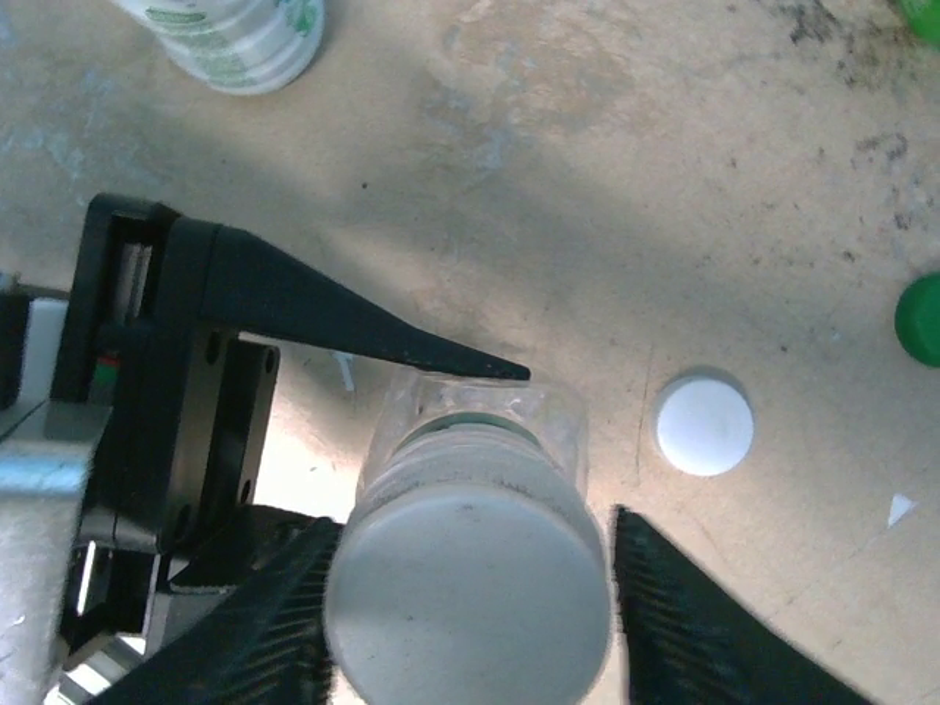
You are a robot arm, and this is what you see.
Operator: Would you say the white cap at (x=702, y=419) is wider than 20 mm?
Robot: Yes
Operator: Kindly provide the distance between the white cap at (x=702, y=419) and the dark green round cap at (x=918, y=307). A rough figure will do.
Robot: 98 mm
